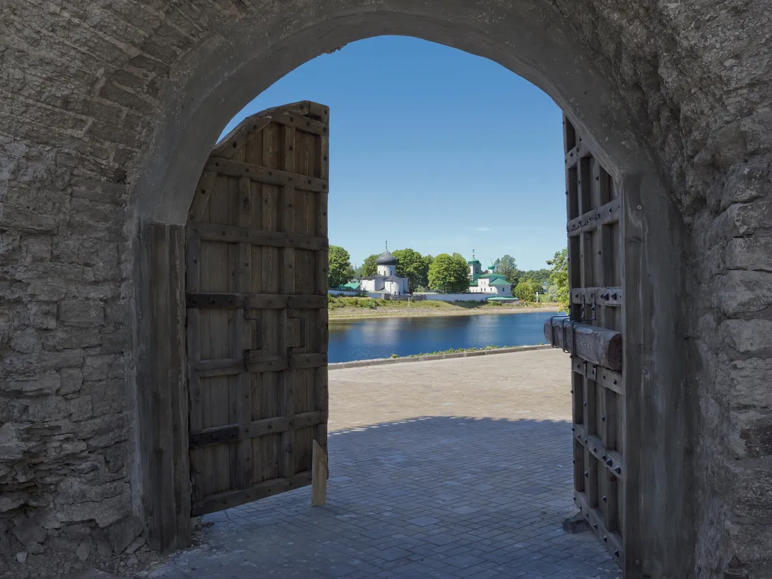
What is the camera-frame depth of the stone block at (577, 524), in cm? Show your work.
Edge pixels: (562, 525), (590, 525)
True span parallel to the image plane ≈ 19.7 cm
Span in pixels = 590 - 562 = 28 px
Focal length ≈ 640 px
Depth = focal length * true span / span in pixels = 640 * 19.7 / 28 = 450.3 cm
